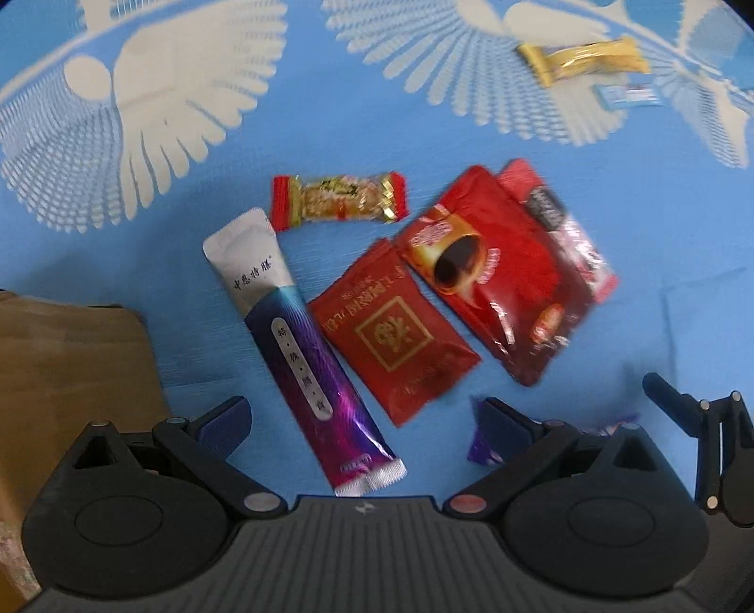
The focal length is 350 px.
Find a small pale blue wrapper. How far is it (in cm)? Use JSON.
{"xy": [629, 95], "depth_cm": 19.2}
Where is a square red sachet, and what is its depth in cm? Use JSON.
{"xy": [391, 330], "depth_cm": 17.3}
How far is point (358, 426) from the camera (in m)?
0.167
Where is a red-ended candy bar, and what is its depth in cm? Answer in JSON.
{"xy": [337, 201], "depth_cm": 17.4}
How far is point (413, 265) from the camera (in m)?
0.178
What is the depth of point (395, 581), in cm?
4.1
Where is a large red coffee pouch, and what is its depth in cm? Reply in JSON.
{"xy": [490, 278], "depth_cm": 17.7}
